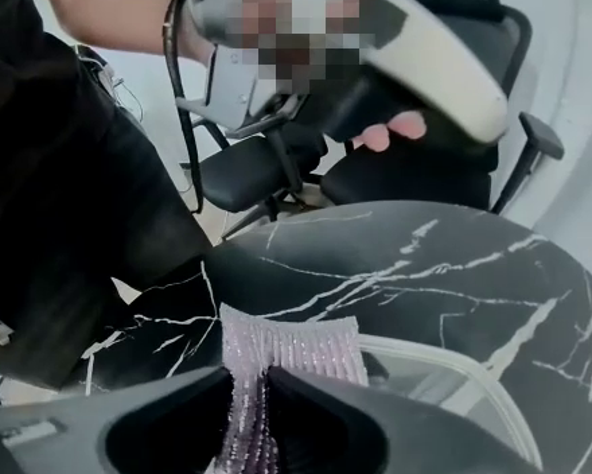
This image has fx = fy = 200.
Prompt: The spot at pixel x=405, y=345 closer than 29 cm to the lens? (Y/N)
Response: Y

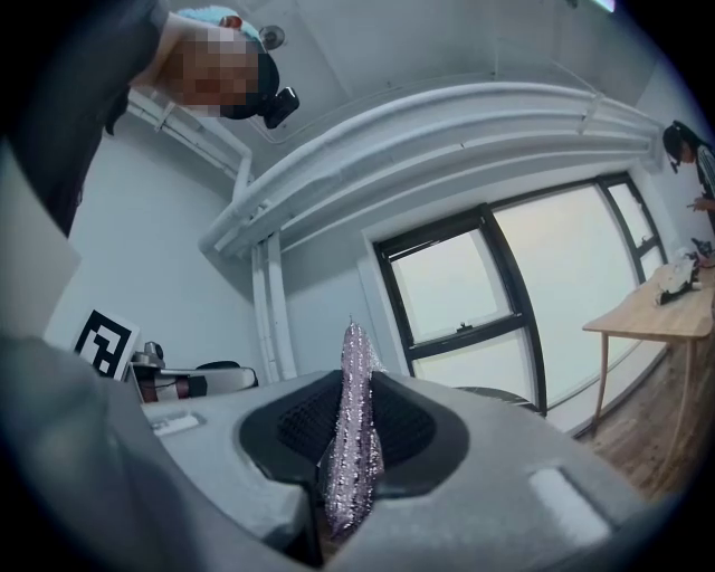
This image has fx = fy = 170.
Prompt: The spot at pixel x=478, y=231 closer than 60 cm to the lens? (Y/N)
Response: N

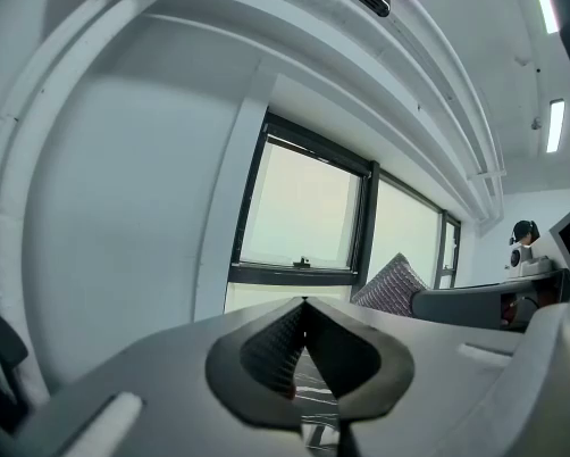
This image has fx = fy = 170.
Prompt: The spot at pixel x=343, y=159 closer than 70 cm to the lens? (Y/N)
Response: N

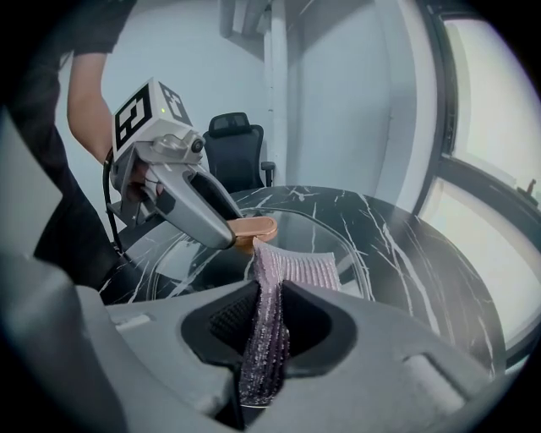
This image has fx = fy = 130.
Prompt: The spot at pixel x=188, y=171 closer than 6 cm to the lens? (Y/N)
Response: N

